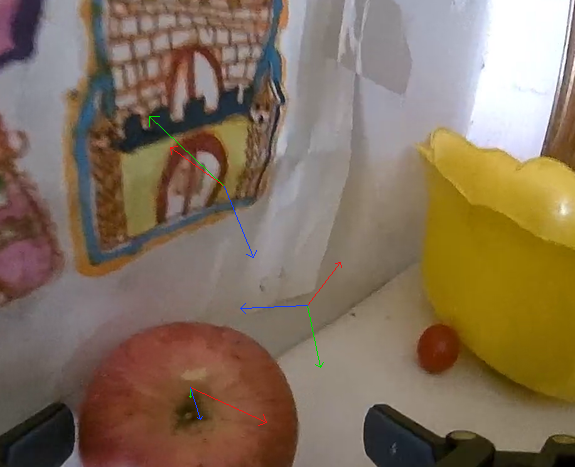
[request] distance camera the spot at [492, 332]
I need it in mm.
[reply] 213
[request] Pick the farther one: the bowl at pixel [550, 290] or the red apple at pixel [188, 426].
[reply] bowl
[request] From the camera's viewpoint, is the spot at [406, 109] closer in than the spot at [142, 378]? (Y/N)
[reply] N
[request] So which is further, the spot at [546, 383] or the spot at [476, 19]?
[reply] spot at [476, 19]
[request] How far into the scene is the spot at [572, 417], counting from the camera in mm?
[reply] 213
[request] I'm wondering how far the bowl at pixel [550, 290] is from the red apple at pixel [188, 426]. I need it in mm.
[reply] 159
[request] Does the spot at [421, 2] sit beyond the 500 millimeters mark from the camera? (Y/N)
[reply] N
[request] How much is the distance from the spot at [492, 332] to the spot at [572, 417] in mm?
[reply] 80
